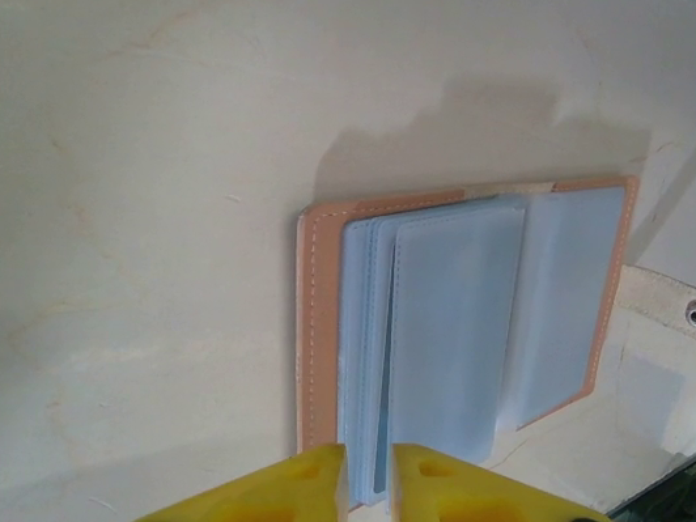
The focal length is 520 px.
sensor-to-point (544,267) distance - 7.3 inches
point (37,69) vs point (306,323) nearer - point (37,69)
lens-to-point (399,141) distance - 5.7 inches
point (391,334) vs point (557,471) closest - point (391,334)
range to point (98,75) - 3.9 inches
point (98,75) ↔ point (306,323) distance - 2.9 inches
